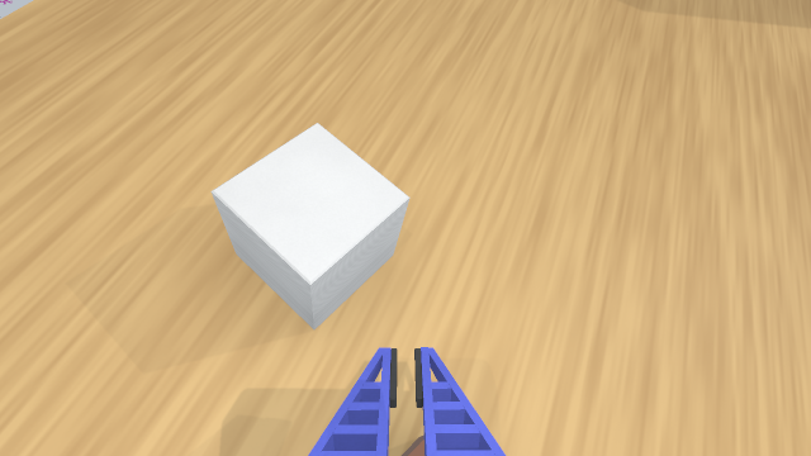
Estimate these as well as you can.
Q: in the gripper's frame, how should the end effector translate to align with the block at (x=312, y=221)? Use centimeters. 3 centimeters to the left, then 4 centimeters up.
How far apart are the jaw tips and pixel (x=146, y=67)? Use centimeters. Approximately 22 centimeters.
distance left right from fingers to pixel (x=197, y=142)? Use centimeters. 11 centimeters to the left.
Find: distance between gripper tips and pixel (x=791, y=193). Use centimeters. Approximately 28 centimeters.
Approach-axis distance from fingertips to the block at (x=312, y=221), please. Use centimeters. Approximately 3 centimeters.
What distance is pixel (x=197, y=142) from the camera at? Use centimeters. Approximately 22 centimeters.
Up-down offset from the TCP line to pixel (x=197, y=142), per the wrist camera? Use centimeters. 4 centimeters up.
